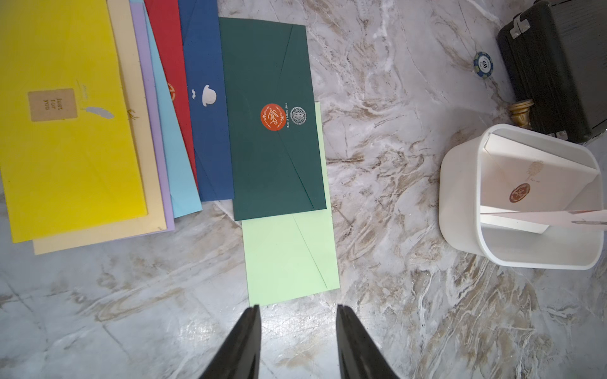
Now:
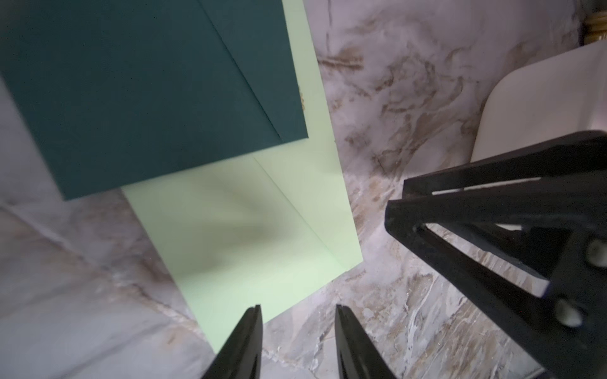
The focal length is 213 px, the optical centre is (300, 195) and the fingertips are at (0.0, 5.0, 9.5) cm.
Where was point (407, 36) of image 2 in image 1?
[384, 143]
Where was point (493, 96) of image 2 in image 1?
[444, 161]
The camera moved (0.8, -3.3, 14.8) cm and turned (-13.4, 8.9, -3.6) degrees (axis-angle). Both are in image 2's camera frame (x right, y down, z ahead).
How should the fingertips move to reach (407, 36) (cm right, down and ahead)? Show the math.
Same point in image 1: (384, 143)
Lens distortion: small
With the camera's turn undone = (384, 143) rotated by (13.4, -8.9, 3.6) degrees = (358, 95)
Parallax in y = 95 - 36 = 59 px
Pixels from centre = 95 - 195 = -100 px
Depth = (focal length * move down - pixels from centre * move ahead) / parallax = (213 * (-3.3) - (-100) * 14.8) / 59 = (-702.9 - (-1480)) / 59 = 777.1 / 59 = 13.2 cm
Right of the camera ≈ 6.7 cm
Down from the camera ≈ -9.2 cm
Offset = (right, down, depth) - fingertips = (6.7, -9.2, 13.2) - (0.0, 5.0, 9.5) = (6.7, -14.2, 3.7) cm
Between the fingers? no
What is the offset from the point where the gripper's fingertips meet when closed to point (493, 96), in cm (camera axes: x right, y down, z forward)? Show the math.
Same point in image 1: (444, 161)
Lens distortion: small
With the camera's turn undone = (444, 161) rotated by (13.4, -8.9, 3.6) degrees = (410, 121)
Parallax in x = 410 - 493 = -83 px
Pixels from centre = 410 - 300 = 110 px
Depth = (focal length * move right - pixels from centre * move ahead) / parallax = (213 * 0.8 - 110 * 14.8) / (-83) = (170.4 - 1628) / (-83) = -1457.6 / (-83) = 17.6 cm
Right of the camera ≈ 16.0 cm
Down from the camera ≈ -7.7 cm
Offset = (right, down, depth) - fingertips = (16.0, -7.7, 17.6) - (0.0, 5.0, 9.5) = (16.0, -12.7, 8.1) cm
Between the fingers? no
